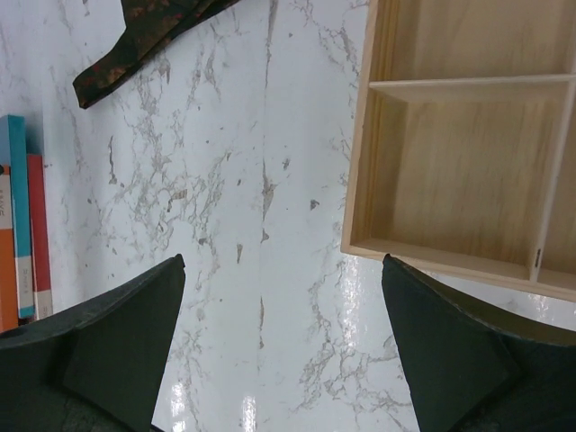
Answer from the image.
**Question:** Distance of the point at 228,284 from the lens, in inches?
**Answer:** 14.4 inches

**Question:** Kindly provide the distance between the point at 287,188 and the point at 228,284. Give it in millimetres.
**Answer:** 123 millimetres

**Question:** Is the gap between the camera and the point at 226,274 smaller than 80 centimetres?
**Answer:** yes

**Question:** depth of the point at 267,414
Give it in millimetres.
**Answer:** 351 millimetres

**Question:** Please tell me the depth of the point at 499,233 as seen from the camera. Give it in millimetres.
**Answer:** 236 millimetres

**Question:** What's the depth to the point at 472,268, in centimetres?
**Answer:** 20.9 centimetres

